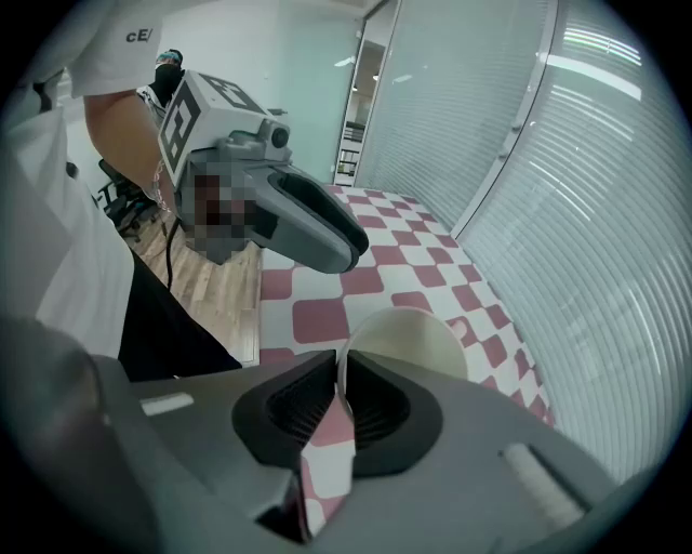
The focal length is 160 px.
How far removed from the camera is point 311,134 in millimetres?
1647

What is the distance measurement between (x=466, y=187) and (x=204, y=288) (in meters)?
1.67

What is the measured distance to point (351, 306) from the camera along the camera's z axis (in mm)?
277

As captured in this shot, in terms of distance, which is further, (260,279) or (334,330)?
(260,279)

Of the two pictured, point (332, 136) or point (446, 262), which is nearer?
point (446, 262)

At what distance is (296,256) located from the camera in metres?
0.11

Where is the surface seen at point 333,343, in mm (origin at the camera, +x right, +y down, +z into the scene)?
(-13, 104, 232)

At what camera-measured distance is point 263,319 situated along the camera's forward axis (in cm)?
23.5

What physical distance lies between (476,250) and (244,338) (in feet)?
4.15

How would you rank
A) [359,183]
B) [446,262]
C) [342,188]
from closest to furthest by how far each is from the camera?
[446,262] → [342,188] → [359,183]

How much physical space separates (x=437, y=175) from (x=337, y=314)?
687 mm

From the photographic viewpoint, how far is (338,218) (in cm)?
14.5

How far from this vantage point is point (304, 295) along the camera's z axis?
10.84 inches

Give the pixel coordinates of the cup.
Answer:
[425,339]

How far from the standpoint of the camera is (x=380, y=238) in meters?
0.42

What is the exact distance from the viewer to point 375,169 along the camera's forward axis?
3.346 feet

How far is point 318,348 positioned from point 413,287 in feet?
0.75

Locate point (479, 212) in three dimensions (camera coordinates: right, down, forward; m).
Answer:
(0.446, -0.198, 0.424)
